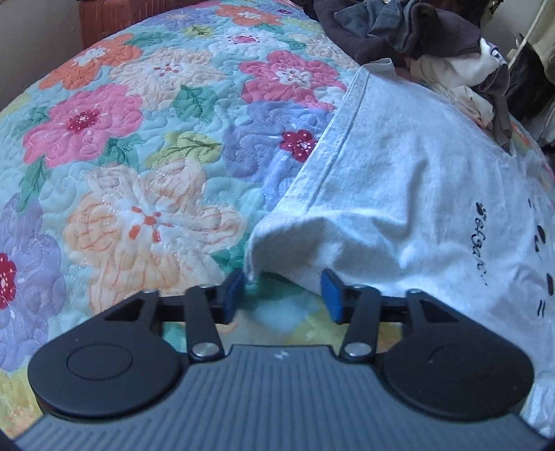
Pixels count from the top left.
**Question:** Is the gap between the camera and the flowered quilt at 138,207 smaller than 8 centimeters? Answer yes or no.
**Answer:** no

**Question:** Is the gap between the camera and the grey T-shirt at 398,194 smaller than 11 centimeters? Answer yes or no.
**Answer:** no

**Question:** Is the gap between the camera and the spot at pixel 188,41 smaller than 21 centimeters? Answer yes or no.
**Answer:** no

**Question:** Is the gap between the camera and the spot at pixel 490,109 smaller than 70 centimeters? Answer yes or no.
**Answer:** yes

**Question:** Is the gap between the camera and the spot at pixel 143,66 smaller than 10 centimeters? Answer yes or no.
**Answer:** no

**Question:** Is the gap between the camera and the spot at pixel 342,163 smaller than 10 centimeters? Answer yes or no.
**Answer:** no

